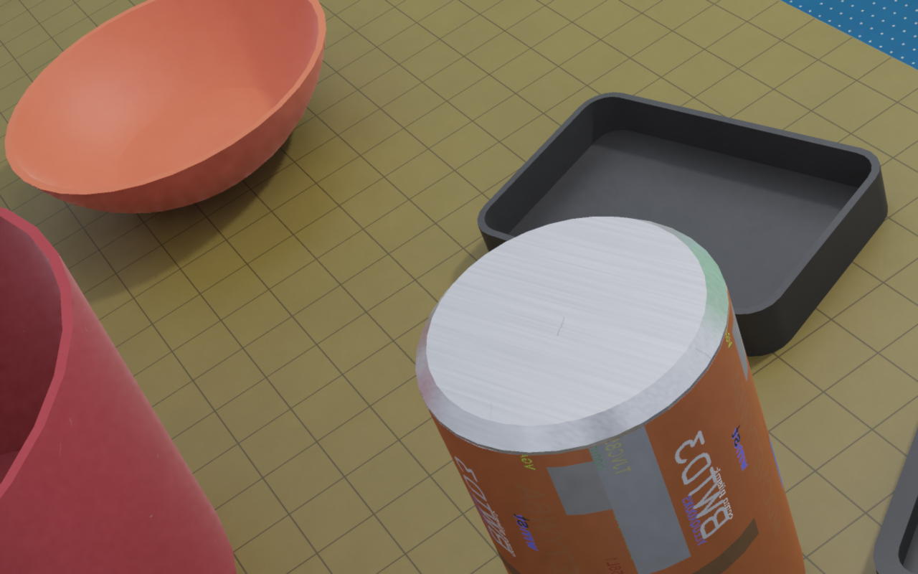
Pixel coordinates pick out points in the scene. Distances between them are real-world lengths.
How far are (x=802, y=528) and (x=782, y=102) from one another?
7.51 inches

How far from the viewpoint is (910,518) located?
41.1cm

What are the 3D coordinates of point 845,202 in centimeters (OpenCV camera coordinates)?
(12.6, -2.7, 51.5)

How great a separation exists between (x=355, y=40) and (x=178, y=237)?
0.422 ft

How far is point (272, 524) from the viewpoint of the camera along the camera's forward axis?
496mm

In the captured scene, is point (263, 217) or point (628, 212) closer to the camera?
point (628, 212)

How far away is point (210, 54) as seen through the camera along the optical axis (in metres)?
0.69

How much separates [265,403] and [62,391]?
0.495ft

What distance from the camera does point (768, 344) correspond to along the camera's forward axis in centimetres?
48.0

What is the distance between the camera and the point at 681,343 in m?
0.34

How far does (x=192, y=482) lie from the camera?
0.48m

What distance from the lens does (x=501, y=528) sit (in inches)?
14.57

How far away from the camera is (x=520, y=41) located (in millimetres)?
650

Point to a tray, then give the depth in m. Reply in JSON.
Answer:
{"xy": [711, 193], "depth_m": 0.540}

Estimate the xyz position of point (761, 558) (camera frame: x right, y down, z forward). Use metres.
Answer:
(0.073, 0.066, 0.382)

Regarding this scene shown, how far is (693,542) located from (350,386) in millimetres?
194

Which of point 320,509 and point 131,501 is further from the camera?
point 320,509

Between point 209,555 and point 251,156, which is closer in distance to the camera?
point 209,555
